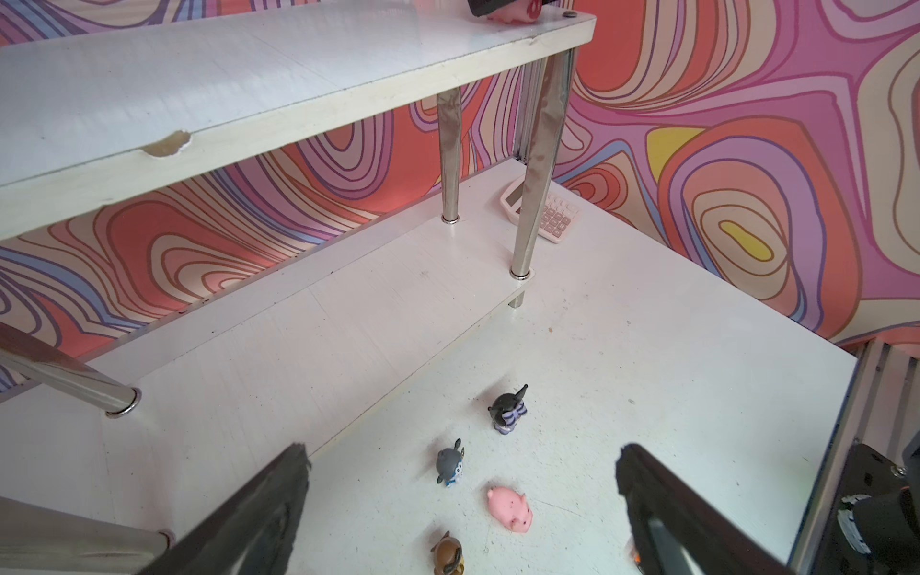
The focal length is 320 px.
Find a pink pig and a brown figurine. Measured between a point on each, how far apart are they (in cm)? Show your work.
Pink pig: at (509, 508), depth ≈ 32.4 cm
Brown figurine: at (448, 552), depth ≈ 28.8 cm
Difference across the image ≈ 6.1 cm
Depth difference = 32.4 - 28.8 = 3.6 cm
Distance = √(difference across the image² + depth difference²) = √(6.1² + 3.6²) = 7.1 cm
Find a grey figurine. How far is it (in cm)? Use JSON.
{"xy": [448, 464], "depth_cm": 33.4}
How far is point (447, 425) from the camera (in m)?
0.399
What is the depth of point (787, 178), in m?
0.484
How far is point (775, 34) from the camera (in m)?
0.434
